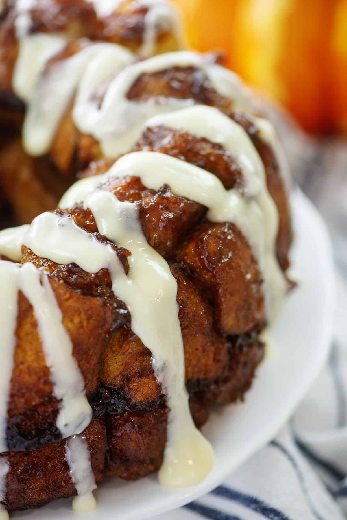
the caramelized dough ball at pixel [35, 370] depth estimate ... 24.4 cm.
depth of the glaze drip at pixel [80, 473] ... 25.9 cm.
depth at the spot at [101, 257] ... 25.5 cm.
